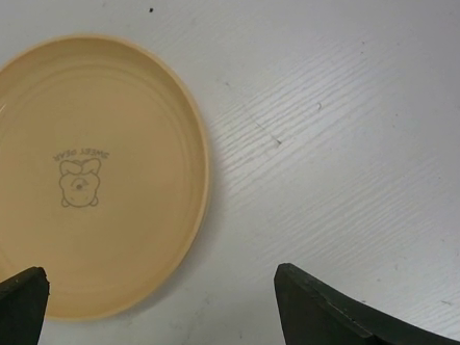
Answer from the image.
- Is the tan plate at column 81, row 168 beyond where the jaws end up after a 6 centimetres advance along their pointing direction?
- Yep
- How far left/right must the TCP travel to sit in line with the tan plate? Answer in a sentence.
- The left/right displacement of the tan plate relative to the tool tip is 6.2 centimetres to the left.
